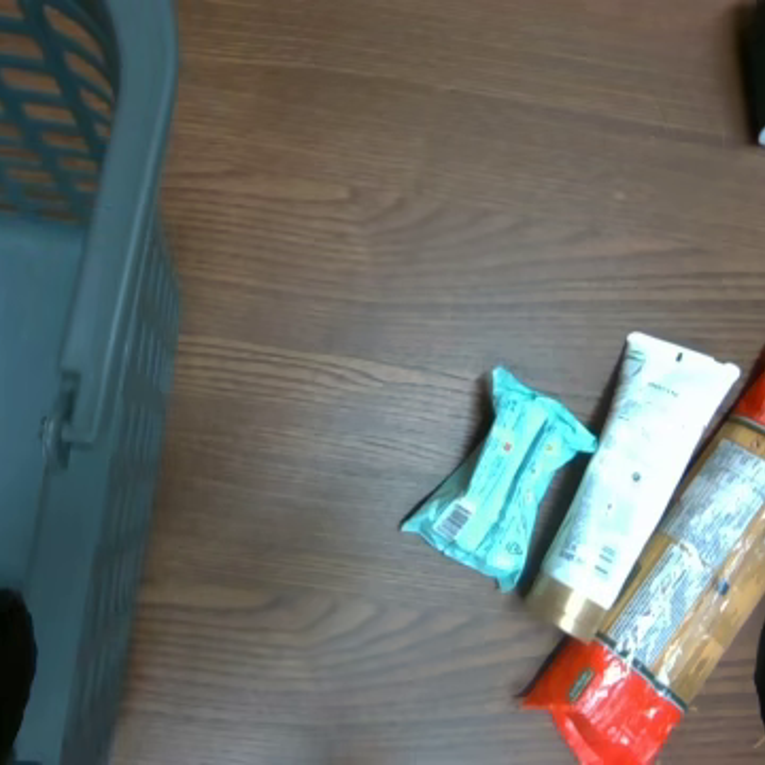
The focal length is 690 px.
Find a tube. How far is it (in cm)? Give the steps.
Location: (676, 381)
Opposite edges: (542, 614), (687, 350)
Apparent span = sqrt((687 - 542)^2 + (614 - 350)^2) = 301 px
Actual span ≈ 20.5 cm
Distance = focal length * actual span / apparent span = 690 * 20.5 / 301 = 47.0 cm
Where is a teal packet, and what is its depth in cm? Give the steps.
Location: (474, 519)
Opposite edges: (456, 560), (551, 398)
Apparent span = sqrt((551 - 456)^2 + (560 - 398)^2) = 188 px
Actual span ≈ 12.1 cm
Distance = focal length * actual span / apparent span = 690 * 12.1 / 188 = 44.4 cm
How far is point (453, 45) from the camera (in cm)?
51.4
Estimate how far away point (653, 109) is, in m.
0.52
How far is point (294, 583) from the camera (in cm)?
45.2
